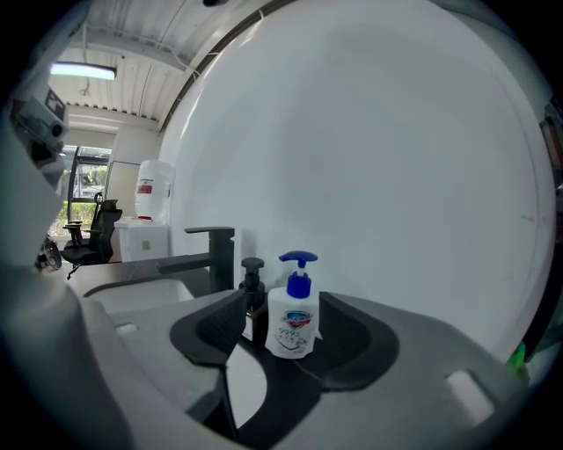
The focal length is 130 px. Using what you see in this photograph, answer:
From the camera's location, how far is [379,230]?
15.3 cm

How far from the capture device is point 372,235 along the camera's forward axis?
0.158 meters

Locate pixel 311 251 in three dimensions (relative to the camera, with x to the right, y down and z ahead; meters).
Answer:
(0.048, 0.042, 0.214)

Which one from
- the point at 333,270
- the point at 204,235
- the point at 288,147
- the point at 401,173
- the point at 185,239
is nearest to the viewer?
the point at 401,173

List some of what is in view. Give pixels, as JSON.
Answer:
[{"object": "water cooler", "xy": [150, 220]}]

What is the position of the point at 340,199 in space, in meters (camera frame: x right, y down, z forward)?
(0.085, -0.040, 0.184)

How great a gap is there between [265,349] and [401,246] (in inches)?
9.57

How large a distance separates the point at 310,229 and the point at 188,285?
35.9 centimetres

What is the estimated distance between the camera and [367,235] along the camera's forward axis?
0.163 m

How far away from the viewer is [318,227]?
20.7 cm

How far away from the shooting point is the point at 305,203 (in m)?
0.219

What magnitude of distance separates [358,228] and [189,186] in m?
0.686

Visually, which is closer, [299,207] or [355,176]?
[355,176]

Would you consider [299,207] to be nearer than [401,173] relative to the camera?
No

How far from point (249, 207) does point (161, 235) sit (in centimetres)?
86.4

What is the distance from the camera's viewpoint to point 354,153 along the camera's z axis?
0.167m

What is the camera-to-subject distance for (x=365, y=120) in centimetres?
15.0

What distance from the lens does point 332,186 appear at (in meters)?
0.190
